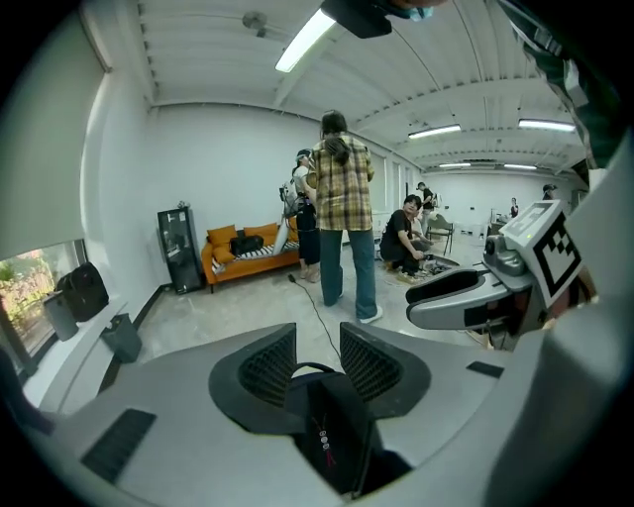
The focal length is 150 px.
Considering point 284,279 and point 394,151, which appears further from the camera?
point 394,151

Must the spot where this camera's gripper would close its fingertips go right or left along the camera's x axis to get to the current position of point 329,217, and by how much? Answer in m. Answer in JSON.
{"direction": "right", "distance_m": 0.063}

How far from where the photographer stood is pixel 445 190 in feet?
18.310

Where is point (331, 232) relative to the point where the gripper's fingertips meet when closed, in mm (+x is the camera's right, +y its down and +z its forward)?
(84, -177, 1096)

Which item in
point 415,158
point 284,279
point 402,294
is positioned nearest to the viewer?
point 402,294

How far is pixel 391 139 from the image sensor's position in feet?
13.515

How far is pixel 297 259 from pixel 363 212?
1.516 meters

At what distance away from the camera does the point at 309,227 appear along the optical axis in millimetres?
1773

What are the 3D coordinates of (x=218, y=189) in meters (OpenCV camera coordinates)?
(-1.701, -0.967, 2.127)

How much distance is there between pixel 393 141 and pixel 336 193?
5.207m

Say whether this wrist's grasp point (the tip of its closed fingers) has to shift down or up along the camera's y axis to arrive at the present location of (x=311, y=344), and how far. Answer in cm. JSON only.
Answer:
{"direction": "down", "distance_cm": 66.2}

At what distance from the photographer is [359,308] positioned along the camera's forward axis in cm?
121.5

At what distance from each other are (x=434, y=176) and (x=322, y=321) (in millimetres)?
8249

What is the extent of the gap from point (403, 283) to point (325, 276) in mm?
1168

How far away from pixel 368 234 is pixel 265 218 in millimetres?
2169

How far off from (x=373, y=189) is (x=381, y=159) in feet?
4.435

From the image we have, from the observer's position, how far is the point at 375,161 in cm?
454.4

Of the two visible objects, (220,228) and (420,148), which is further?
(420,148)

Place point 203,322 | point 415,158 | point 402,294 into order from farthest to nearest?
point 415,158 > point 402,294 > point 203,322

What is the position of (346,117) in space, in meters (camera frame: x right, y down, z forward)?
(0.663, -3.308, 3.054)

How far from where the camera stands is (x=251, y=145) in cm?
228.5

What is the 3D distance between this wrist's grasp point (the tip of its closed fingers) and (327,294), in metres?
1.354

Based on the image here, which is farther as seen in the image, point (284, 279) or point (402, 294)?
point (284, 279)

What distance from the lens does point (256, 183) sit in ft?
8.163

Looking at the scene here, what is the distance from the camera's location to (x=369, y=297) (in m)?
1.175

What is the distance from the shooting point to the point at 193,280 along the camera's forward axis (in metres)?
1.723

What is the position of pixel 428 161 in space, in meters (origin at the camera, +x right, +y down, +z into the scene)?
(4.770, -3.769, 5.189)
